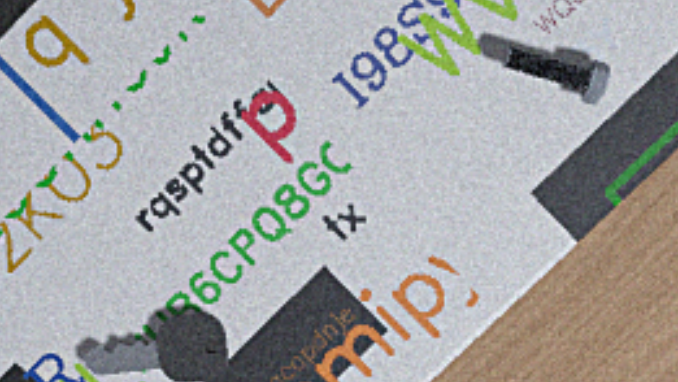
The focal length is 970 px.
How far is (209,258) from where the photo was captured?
261mm

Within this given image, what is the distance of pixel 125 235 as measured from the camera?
262 millimetres

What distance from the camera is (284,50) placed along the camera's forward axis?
10.15 inches

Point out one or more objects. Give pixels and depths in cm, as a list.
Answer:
- bolt (562, 74): 24.9 cm
- key (170, 352): 25.9 cm

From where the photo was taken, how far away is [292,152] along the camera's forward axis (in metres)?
0.259
